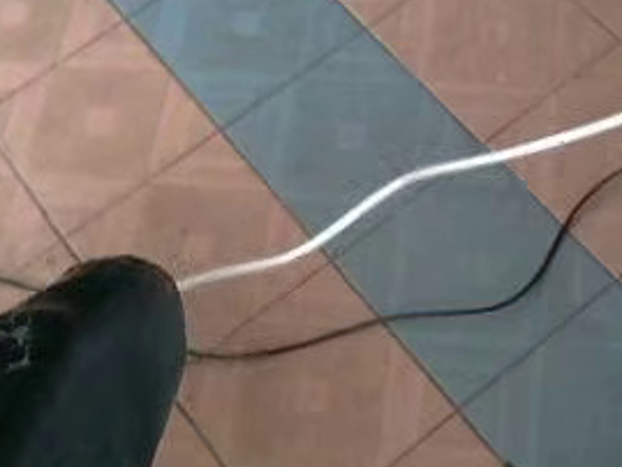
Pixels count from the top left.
the surface at [49, 52] or the surface at [491, 290] in front: The surface at [491, 290].
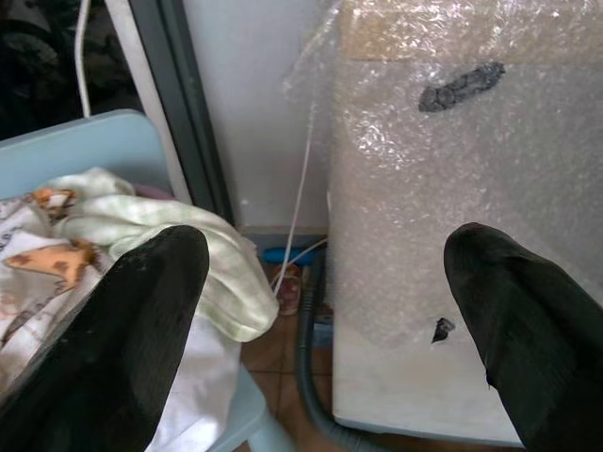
the surface at [561, 191] or the surface at [370, 304] in front: The surface at [561, 191].
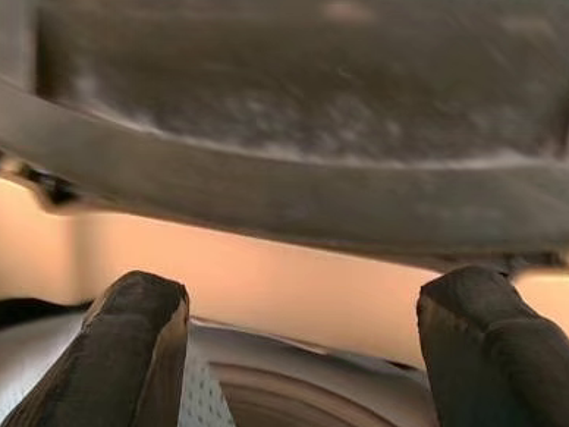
the surface at [505, 398] or the surface at [522, 181] in front: The surface at [505, 398].
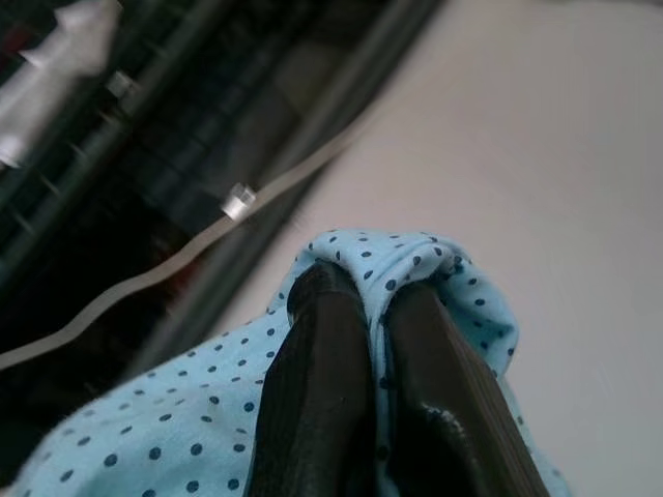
the surface at [247, 247] or the surface at [179, 431] in front: The surface at [179, 431].
